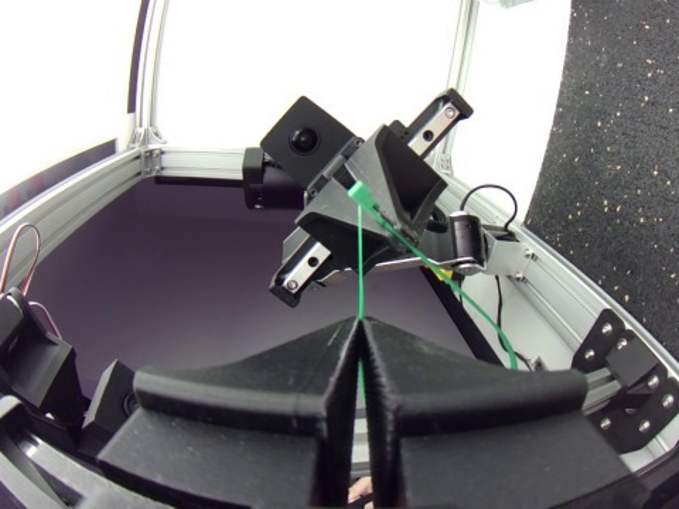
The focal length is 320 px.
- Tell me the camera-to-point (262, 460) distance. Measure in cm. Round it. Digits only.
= 4
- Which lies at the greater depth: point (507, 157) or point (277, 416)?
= point (507, 157)
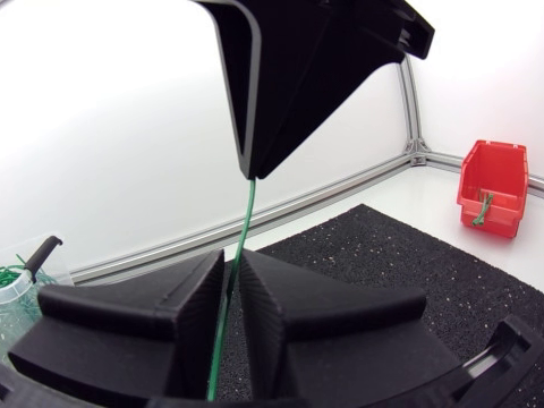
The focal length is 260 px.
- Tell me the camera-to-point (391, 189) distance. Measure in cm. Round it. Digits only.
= 64
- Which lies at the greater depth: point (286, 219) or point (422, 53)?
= point (286, 219)
